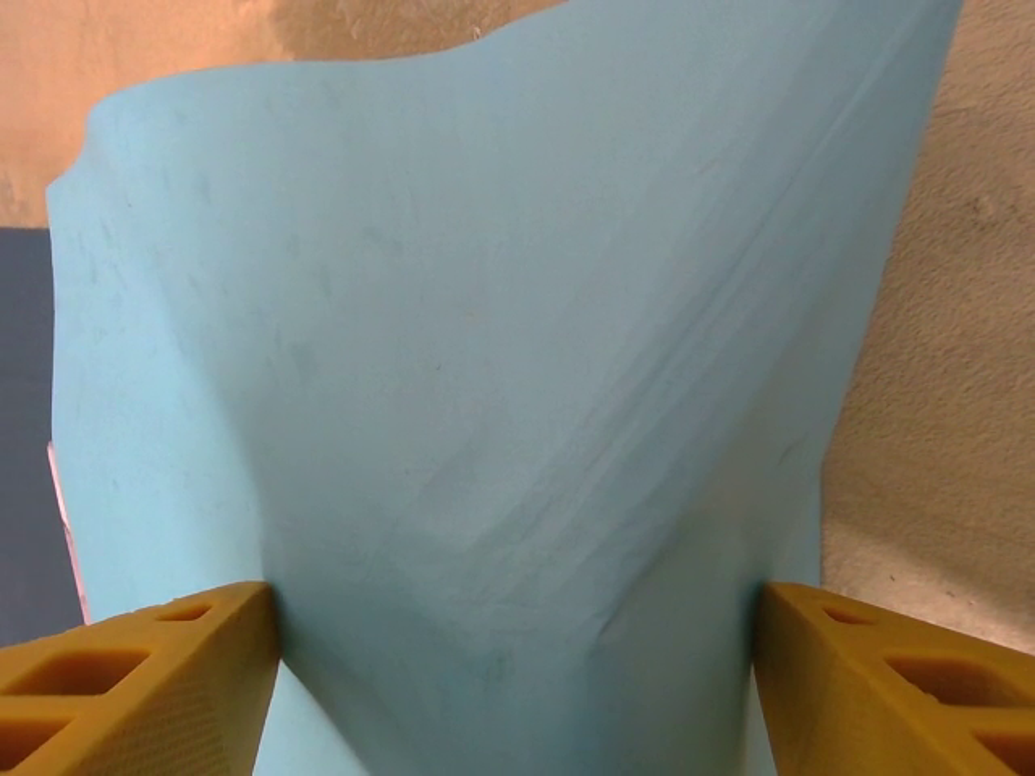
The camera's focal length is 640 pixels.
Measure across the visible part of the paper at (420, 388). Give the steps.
Physical span: about 15.7 cm
Opposite edges: (55, 390), (845, 386)
Span in the image = sqrt((845 - 55)^2 + (390 - 386)^2) = 790 px
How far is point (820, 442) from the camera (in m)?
0.106
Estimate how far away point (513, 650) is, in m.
0.080
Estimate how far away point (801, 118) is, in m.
0.086
